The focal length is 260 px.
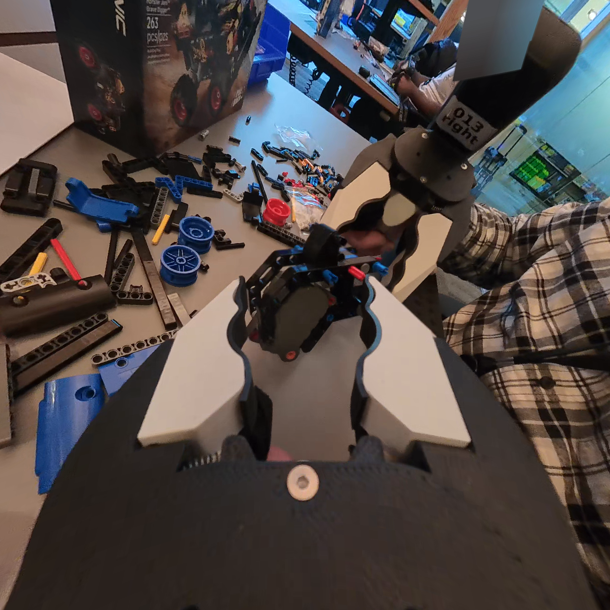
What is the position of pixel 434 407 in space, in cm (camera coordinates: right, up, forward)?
(3.4, -2.7, 6.7)

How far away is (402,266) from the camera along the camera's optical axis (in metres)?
0.184

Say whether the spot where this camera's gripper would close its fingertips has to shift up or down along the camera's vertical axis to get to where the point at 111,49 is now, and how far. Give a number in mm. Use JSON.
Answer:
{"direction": "up", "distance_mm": 190}

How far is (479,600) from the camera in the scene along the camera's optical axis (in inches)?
1.45

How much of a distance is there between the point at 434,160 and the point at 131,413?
9.72 inches

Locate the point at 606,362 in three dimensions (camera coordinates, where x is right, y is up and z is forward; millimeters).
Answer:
(247, -48, 210)

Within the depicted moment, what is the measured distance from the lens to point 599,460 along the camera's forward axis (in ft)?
0.637

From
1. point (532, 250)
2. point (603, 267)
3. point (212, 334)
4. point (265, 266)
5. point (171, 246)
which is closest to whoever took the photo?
point (212, 334)

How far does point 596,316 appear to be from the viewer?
0.231 metres

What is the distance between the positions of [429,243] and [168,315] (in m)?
0.204

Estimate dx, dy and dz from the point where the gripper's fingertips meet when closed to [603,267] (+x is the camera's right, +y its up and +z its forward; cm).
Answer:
(28.8, 2.1, 9.5)

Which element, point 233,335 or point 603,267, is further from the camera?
point 603,267

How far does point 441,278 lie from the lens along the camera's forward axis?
6.651 feet

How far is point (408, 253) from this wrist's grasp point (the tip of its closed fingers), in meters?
0.091

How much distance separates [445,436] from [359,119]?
193.4cm

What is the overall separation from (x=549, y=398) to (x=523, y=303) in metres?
0.112

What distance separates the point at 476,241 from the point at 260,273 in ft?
1.218

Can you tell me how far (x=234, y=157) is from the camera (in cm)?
35.6

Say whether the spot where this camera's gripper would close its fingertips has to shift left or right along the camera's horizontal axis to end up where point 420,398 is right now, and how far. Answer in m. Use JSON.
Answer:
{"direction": "right", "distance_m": 0.031}

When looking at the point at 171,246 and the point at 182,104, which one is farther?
the point at 182,104

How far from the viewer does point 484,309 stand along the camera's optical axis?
34.1cm

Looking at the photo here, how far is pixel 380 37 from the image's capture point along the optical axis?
6.926 ft

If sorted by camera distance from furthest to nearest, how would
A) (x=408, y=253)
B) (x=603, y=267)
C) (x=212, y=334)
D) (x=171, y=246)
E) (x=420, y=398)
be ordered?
(x=603, y=267) → (x=171, y=246) → (x=408, y=253) → (x=212, y=334) → (x=420, y=398)

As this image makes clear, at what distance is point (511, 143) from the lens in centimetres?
334.6

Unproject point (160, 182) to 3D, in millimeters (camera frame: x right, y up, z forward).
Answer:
(-148, 125, 261)

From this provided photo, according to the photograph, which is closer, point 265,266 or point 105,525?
point 105,525

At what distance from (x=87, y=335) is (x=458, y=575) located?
20.7cm
